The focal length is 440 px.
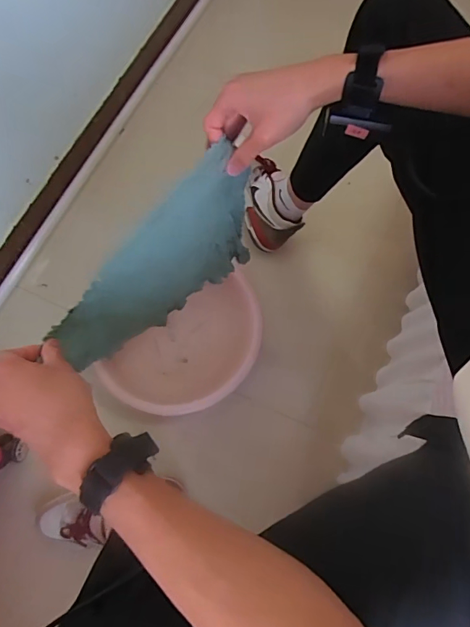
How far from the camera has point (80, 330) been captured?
0.484 meters

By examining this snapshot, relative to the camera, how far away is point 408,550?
38.9 cm

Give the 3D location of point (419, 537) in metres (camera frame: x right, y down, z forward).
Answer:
(0.166, 0.202, 0.395)

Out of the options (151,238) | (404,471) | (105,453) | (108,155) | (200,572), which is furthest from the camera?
(108,155)

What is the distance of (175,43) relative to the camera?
1.369 m

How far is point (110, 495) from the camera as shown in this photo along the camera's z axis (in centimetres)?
32.9

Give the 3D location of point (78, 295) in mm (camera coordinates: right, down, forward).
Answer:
(-417, -48, 1176)

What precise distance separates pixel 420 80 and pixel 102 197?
100.1 centimetres

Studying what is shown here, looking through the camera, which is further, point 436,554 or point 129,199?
point 129,199

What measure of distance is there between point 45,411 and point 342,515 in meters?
0.286

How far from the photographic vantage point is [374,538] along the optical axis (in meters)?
0.399

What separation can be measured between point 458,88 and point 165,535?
1.483 ft

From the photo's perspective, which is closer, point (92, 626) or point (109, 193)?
point (92, 626)

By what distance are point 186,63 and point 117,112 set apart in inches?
14.21

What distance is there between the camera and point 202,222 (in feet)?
1.850

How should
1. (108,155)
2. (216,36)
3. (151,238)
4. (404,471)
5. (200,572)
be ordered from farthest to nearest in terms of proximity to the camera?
1. (216,36)
2. (108,155)
3. (151,238)
4. (404,471)
5. (200,572)

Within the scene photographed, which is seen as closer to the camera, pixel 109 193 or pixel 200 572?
pixel 200 572

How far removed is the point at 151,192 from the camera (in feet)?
4.441

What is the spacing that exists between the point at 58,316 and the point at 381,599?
3.251 ft

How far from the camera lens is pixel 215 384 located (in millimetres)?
1004

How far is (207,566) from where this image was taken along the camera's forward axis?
0.994ft

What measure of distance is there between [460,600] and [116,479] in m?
0.294

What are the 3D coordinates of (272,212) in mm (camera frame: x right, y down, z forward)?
(84, -228, 998)
